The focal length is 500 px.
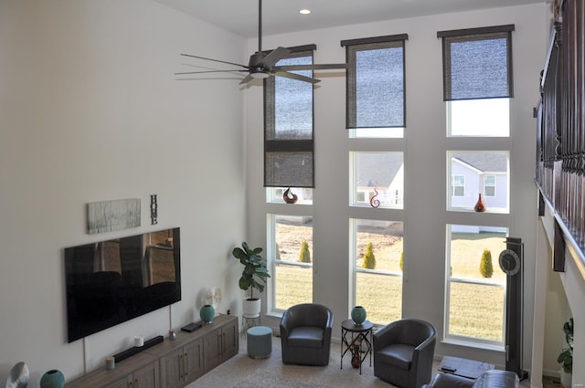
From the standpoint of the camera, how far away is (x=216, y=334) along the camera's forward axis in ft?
23.7

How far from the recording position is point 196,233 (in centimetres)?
752

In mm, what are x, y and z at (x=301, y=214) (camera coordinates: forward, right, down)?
(8445, 148, 357)

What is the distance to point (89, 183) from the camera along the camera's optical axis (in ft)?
18.9

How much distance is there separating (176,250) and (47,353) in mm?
2226

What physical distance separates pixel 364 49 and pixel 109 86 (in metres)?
3.86

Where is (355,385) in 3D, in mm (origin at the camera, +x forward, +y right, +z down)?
(6625, 835, 2560)

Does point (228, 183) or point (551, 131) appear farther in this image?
point (228, 183)

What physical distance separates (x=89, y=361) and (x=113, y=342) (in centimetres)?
39

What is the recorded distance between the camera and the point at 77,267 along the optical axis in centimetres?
561

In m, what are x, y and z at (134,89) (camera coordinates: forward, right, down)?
(6.36, -2.02, -1.33)

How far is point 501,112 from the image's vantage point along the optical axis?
708cm

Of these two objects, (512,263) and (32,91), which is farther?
(512,263)

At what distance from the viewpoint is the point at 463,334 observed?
293 inches

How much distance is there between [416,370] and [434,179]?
9.00ft

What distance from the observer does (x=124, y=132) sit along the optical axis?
6.23 m

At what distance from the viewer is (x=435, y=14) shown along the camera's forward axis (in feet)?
23.7

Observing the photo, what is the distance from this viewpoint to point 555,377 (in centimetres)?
675

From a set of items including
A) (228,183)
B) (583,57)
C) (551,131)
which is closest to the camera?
(583,57)

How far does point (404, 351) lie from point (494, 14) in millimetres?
4817

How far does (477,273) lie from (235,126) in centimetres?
449

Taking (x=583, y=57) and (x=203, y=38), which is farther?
(x=203, y=38)

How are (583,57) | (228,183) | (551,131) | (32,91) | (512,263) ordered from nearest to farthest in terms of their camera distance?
(583,57)
(551,131)
(32,91)
(512,263)
(228,183)
